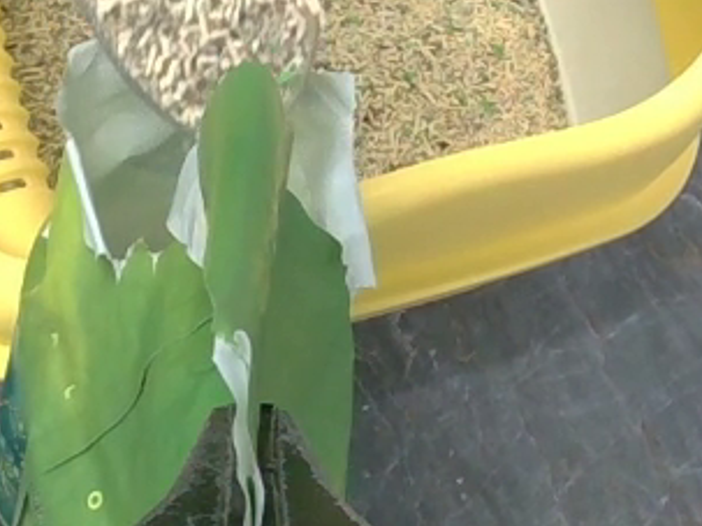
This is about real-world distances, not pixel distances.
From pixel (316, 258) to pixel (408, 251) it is 18.2 cm.
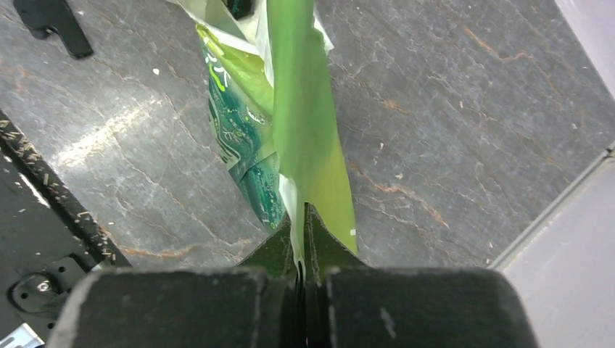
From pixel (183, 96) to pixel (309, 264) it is 33.6 cm.
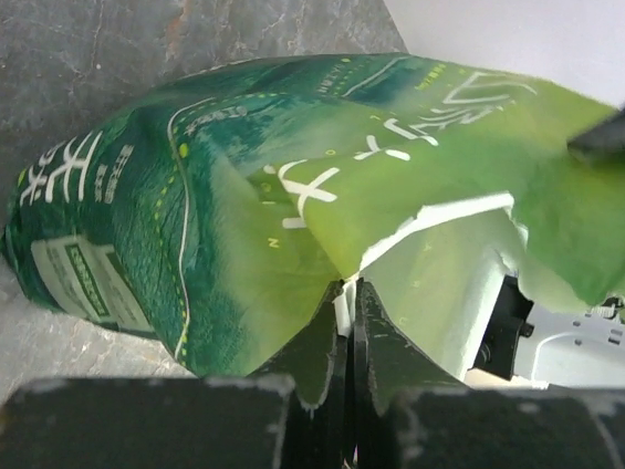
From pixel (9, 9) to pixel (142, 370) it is 21.4 cm.
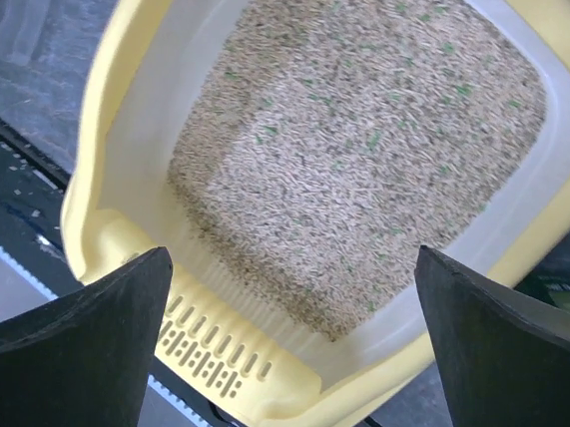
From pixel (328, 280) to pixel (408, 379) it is 13.4 cm.
